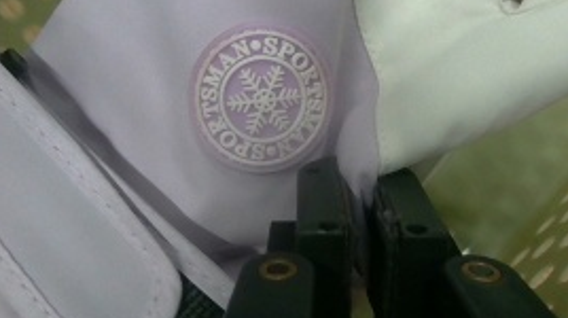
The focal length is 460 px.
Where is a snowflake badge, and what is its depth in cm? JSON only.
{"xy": [261, 94], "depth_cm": 9.9}
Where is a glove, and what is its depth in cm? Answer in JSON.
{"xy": [255, 47], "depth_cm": 9.8}
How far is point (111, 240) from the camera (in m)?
0.085
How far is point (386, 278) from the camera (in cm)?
8.0
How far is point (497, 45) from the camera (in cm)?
9.4
